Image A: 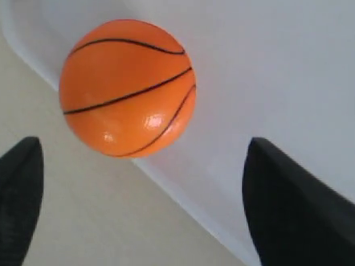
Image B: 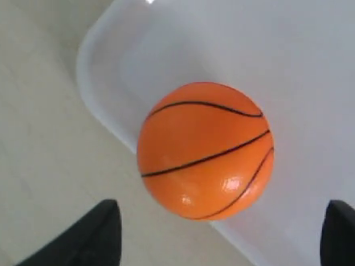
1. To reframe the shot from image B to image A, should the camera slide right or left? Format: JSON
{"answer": "right"}
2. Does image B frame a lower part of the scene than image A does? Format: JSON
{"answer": "no"}
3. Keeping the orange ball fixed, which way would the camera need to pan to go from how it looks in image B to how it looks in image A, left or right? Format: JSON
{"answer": "right"}
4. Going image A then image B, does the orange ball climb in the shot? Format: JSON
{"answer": "no"}
